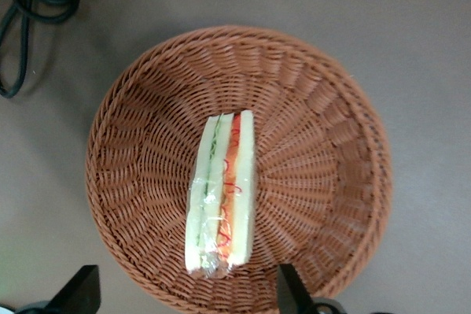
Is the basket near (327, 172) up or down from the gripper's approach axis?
The gripper should go up.
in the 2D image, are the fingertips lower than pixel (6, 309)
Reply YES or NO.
NO.
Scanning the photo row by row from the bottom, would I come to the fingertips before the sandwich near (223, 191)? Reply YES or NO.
YES.
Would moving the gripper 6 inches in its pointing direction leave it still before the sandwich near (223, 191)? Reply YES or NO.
NO
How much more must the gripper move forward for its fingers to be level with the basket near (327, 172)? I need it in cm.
15.4 centimeters from the fingertips.
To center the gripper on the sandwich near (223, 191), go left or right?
Hmm, right.
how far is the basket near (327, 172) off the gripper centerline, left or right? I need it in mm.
Roughly 116 millimeters to the right.
